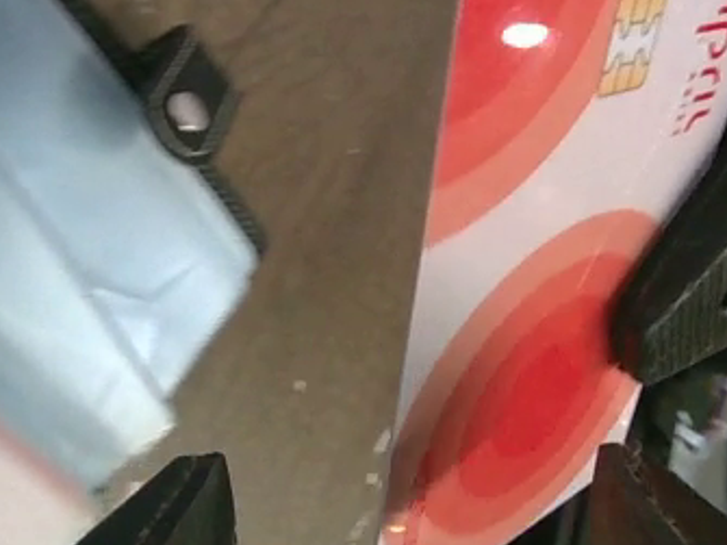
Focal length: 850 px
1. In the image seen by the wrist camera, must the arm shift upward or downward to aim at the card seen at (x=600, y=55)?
Up.
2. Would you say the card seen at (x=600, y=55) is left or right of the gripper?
Right.
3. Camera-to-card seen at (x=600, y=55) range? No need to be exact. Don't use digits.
Nine centimetres.
